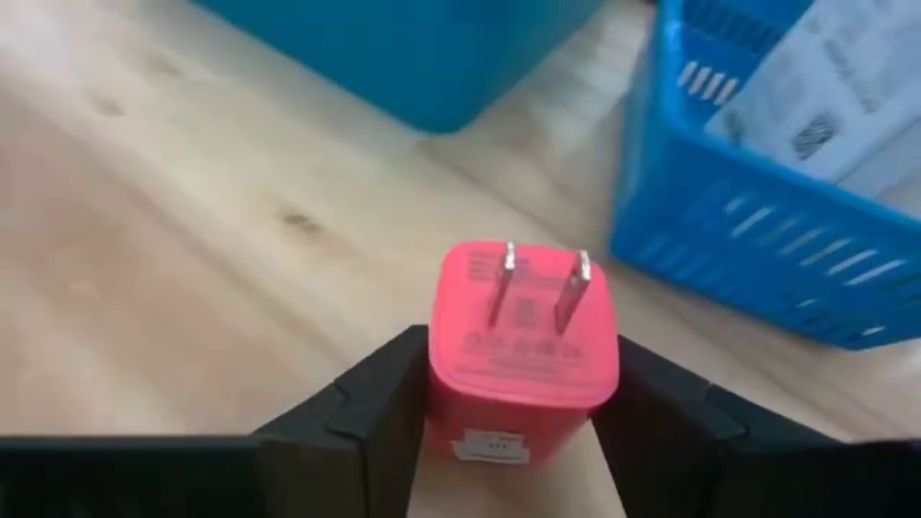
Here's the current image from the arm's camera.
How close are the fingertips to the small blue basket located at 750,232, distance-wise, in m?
About 0.074 metres.
